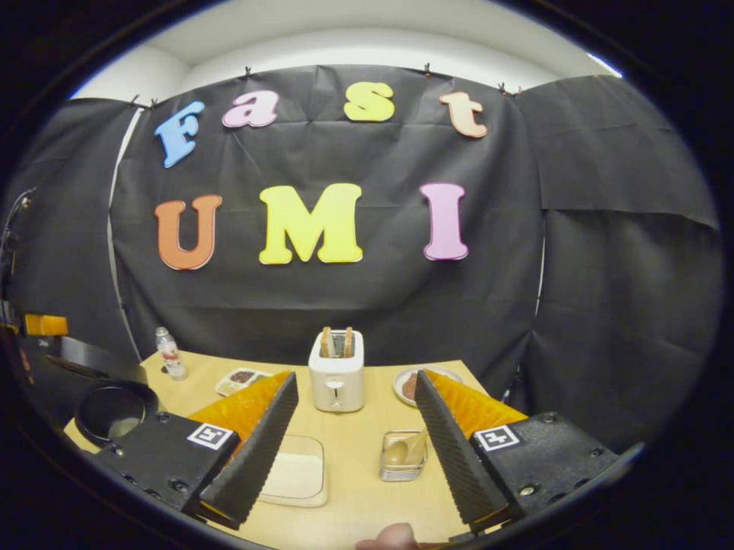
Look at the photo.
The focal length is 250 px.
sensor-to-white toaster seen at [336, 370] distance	47.5 centimeters
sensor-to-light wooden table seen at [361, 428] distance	44.7 centimeters
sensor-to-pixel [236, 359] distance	78.2 centimeters
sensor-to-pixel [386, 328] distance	81.7 centimeters
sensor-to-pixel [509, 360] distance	86.5 centimeters
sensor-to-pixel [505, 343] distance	85.2 centimeters
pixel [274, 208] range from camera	75.7 centimeters
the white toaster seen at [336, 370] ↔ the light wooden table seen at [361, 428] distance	17.1 centimeters
